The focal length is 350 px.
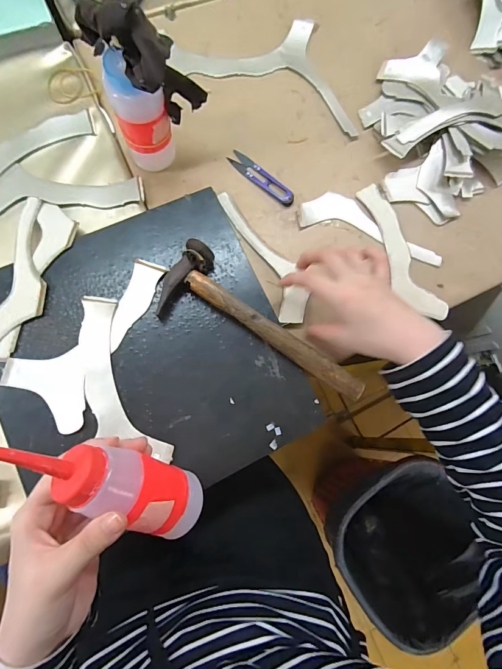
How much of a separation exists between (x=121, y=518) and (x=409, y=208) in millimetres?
461

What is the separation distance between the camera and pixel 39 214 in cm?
39.2

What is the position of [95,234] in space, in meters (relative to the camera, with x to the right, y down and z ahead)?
(-0.175, -0.113, 0.392)

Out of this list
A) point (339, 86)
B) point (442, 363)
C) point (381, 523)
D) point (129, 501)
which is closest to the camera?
point (129, 501)

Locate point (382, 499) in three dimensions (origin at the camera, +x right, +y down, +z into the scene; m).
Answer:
(0.369, 0.463, 0.977)

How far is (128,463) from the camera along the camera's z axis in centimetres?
23.3

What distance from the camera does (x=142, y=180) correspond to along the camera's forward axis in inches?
16.73

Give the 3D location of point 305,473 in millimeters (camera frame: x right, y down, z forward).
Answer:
(161, 410, 1024)

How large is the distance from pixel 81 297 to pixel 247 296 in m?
0.173

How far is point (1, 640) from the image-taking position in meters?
0.219

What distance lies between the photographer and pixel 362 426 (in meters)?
1.030

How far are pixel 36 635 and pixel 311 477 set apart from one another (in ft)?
2.963

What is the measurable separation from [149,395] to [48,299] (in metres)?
0.146

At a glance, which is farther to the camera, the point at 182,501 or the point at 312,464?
the point at 312,464

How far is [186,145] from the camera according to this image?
0.439 metres

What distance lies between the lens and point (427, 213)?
1.472ft

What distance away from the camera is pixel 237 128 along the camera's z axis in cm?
45.0

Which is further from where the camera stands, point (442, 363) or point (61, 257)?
point (61, 257)

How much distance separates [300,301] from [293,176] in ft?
0.554

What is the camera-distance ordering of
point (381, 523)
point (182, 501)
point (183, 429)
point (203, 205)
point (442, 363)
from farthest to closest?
point (381, 523) > point (203, 205) > point (183, 429) > point (442, 363) > point (182, 501)

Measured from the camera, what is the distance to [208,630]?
36.5cm

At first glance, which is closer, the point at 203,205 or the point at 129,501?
the point at 129,501

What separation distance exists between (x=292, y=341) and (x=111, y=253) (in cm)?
22.0
